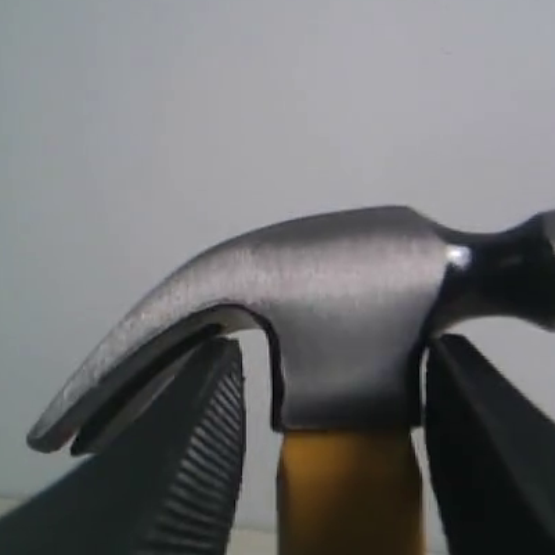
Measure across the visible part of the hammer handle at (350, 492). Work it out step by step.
Physical size: about 2.3 cm
Edge pixels: (277, 494), (421, 492)
Apparent size = sqrt((421 - 277)^2 + (494 - 492)^2) = 144 px
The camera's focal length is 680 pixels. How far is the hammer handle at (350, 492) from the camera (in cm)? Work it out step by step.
Distance = focal length * physical size / apparent size = 680 * 2.3 / 144 = 10.9 cm
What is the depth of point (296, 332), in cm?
11.1
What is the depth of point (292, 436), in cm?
11.1
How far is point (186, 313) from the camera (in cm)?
11.3
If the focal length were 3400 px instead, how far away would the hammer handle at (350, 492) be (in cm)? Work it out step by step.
Distance = focal length * physical size / apparent size = 3400 * 2.3 / 144 = 54.3 cm
